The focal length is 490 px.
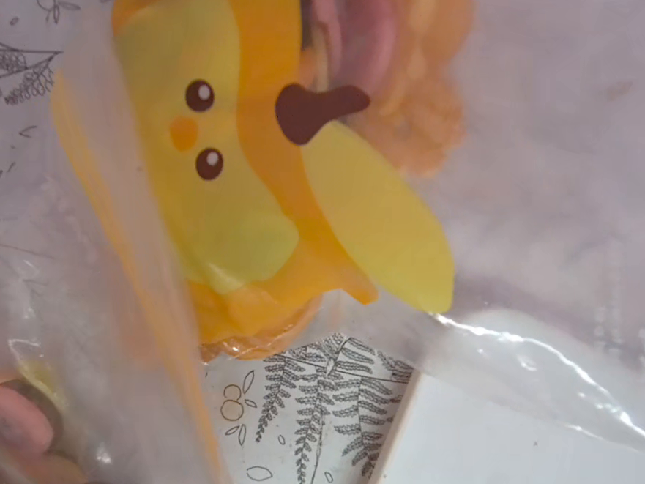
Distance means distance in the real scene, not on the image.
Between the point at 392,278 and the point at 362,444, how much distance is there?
98 millimetres

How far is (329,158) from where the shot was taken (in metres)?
0.128

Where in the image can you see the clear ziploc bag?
[45, 354]

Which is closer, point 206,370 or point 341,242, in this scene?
point 341,242

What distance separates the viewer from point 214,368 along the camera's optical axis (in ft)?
0.574

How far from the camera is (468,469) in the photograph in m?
0.206

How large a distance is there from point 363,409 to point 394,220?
0.096m

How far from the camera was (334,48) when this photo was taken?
0.464ft

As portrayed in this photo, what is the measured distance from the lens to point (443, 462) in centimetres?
20.2

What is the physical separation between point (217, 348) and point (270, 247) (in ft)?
0.176

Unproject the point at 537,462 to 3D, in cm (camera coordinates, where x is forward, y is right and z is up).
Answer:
(21.8, 9.3, -9.2)

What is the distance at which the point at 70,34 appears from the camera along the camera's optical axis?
0.165m

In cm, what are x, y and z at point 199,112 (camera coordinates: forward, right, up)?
(13.2, -3.3, 3.1)

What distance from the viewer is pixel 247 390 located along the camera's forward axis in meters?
0.179

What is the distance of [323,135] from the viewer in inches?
5.12

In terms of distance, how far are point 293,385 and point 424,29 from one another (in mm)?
117

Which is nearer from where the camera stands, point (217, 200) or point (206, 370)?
point (217, 200)
